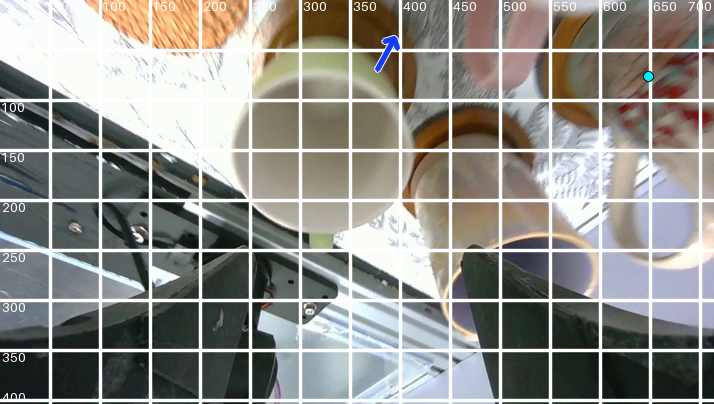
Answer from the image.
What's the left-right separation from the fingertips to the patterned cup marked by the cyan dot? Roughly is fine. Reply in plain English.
Maybe 138 mm right.
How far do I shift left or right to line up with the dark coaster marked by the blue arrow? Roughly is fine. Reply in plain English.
About 22 mm right.
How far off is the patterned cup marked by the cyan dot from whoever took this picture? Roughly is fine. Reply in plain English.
Somewhere near 172 mm.
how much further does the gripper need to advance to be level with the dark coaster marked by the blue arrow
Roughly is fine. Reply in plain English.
Something like 143 mm.
